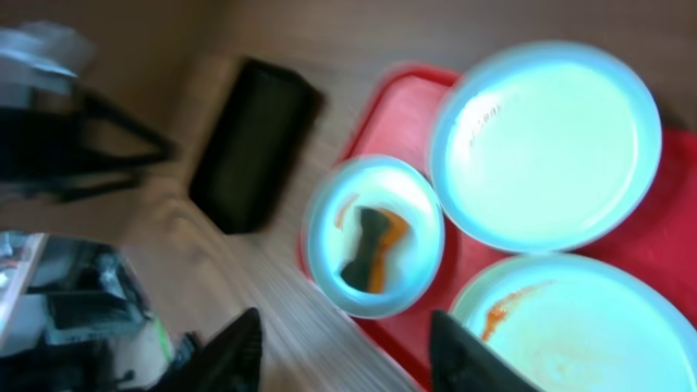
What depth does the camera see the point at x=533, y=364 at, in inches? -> 11.9
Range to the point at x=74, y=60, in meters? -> 0.281
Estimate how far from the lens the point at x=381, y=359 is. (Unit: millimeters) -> 390
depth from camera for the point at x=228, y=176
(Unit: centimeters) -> 62.5
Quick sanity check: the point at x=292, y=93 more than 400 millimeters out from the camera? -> Yes
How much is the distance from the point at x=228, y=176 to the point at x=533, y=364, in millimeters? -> 522
